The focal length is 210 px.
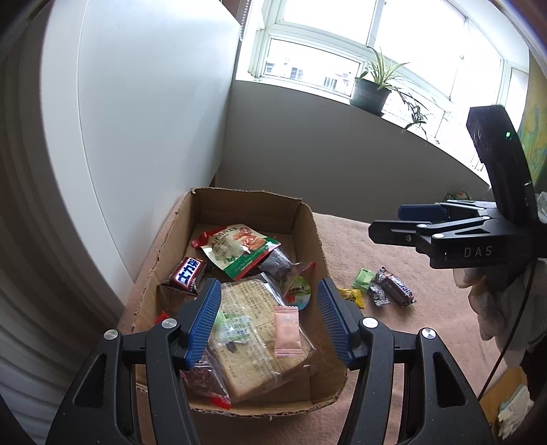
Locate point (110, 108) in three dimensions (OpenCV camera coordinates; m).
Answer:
(-0.138, -0.103, 0.121)

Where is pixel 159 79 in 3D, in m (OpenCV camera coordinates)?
(-0.134, -0.179, 0.183)

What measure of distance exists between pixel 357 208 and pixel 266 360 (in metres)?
0.852

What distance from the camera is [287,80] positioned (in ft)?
3.697

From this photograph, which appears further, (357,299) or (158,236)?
(158,236)

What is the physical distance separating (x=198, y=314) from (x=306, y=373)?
15.7cm

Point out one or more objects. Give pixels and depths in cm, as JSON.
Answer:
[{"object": "cardboard box", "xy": [308, 219], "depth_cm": 27.6}]

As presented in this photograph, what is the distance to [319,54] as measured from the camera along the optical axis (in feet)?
3.295

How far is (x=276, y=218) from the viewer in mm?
312

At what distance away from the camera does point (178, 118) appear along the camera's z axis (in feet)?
0.926

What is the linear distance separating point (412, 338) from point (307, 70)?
1.498 m

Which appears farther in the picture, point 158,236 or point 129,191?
point 158,236

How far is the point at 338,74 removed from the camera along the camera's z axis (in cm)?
108.6

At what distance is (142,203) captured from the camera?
23.2 cm

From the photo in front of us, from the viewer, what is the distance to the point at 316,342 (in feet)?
0.610

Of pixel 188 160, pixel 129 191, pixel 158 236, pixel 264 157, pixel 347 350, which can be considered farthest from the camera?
pixel 264 157

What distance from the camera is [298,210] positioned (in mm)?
301

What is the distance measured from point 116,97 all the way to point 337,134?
2.303ft
